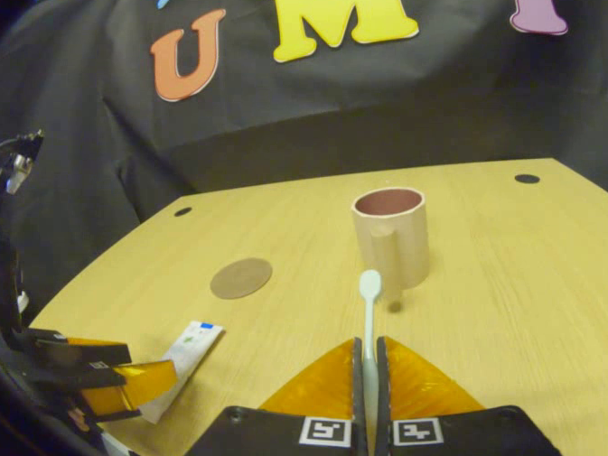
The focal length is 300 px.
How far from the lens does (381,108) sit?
592 mm

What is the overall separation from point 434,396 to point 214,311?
31.0 centimetres

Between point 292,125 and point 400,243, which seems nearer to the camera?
point 400,243

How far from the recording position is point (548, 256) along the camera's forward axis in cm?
25.1

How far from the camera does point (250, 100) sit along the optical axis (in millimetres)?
683

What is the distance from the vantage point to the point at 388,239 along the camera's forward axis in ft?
0.786

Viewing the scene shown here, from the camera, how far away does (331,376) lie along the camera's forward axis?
10.9cm

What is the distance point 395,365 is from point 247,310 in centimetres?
25.1

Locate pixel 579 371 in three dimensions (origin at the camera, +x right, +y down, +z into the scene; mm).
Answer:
(207, 141, 120)

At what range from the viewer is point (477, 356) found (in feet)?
0.616

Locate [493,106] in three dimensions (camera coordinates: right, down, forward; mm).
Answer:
(406, -315, 485)

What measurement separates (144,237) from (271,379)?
600mm

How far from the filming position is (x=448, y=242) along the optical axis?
0.349 metres

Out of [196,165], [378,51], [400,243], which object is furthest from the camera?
[196,165]

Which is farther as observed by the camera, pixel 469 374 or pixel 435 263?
pixel 435 263

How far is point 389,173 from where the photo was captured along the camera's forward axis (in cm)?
65.1

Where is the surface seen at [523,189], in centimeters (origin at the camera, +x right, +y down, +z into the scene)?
(40.3, -8.2, 41.9)

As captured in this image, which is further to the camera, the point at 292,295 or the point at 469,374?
the point at 292,295

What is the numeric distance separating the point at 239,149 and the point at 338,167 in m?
0.280

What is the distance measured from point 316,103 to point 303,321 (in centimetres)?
56.7

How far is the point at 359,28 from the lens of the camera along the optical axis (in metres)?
0.504

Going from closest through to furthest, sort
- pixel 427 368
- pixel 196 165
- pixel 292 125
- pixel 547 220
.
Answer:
1. pixel 427 368
2. pixel 547 220
3. pixel 292 125
4. pixel 196 165

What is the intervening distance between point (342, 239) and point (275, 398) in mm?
350
